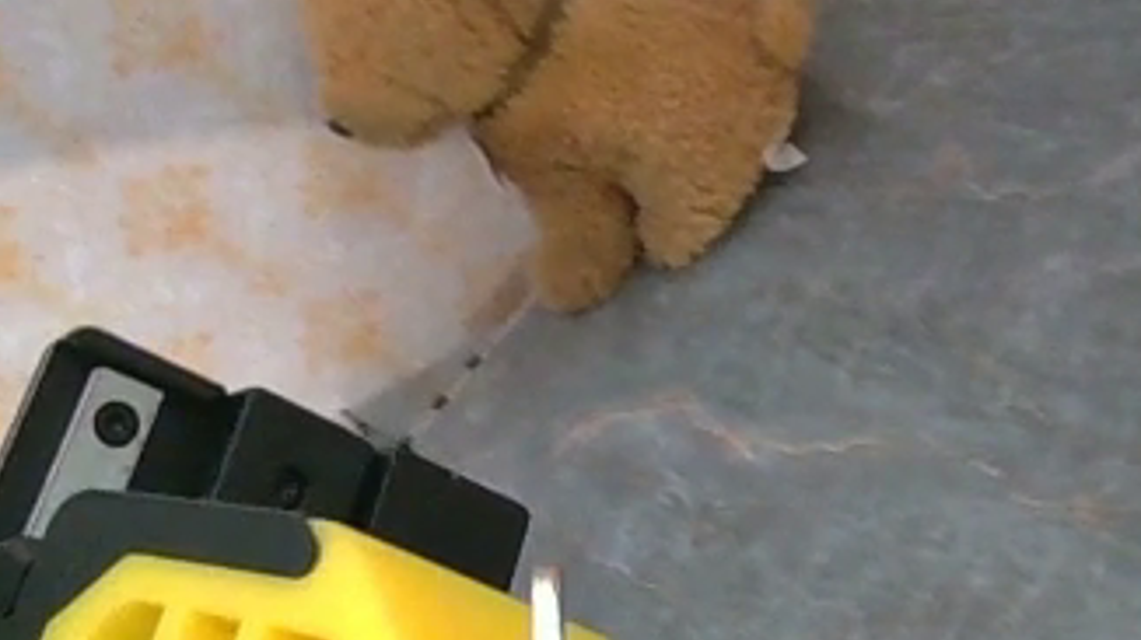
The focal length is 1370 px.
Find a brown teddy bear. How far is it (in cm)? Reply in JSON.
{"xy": [624, 92], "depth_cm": 60.9}
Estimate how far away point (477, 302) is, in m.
0.80
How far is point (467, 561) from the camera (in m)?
0.19
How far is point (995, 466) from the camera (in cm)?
49.5
